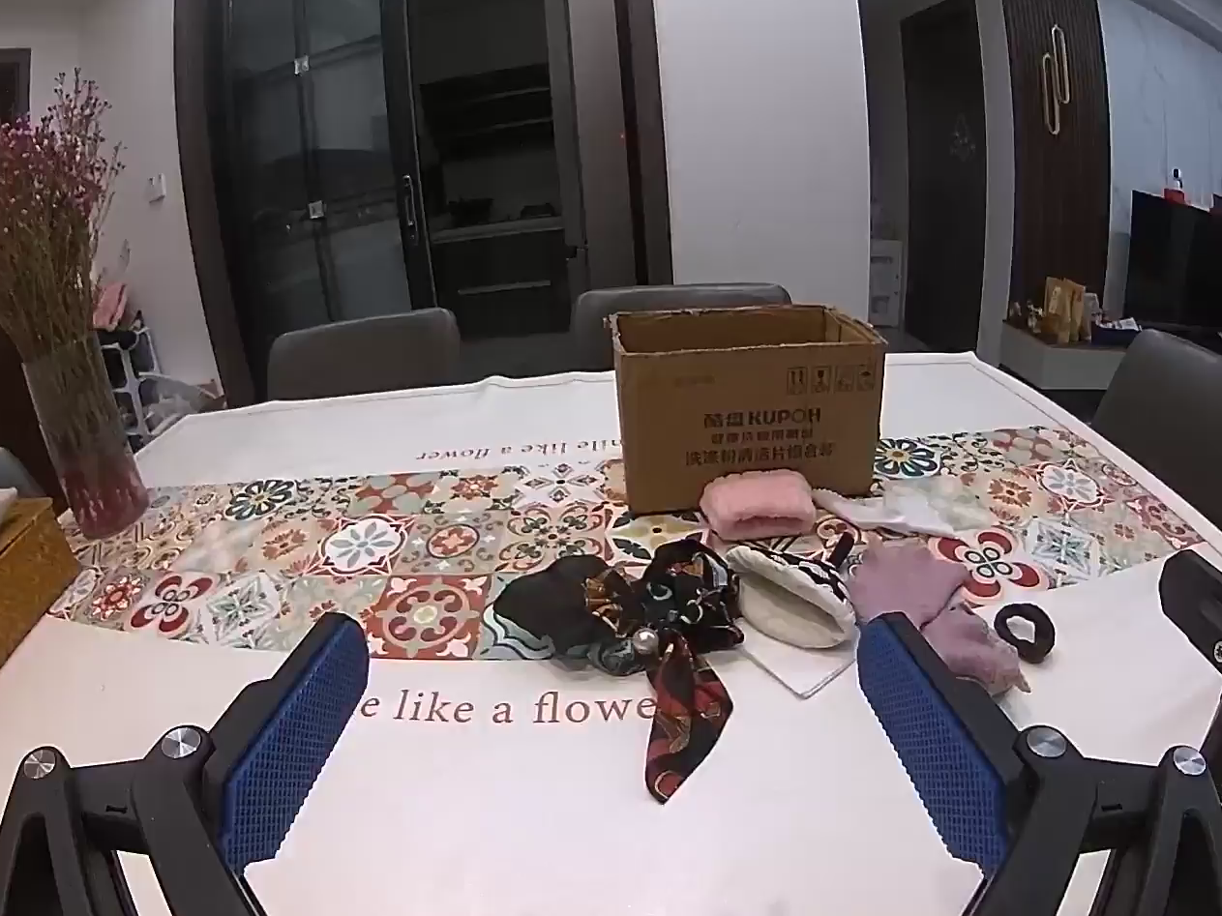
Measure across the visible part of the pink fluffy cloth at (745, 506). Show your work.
Physical size ≈ 9.5 cm
Opposite edges: (701, 511), (813, 500)
Apparent size = √((813 - 701)² + (511 - 500)²) = 113 px
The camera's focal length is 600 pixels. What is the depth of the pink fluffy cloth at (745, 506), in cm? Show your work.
Distance = focal length · physical size / apparent size = 600 · 9.5 / 113 = 50.4 cm
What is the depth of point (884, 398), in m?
0.744
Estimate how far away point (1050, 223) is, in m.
2.124
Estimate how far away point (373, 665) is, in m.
0.380
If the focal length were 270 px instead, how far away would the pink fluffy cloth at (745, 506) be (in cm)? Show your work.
Distance = focal length · physical size / apparent size = 270 · 9.5 / 113 = 22.7 cm
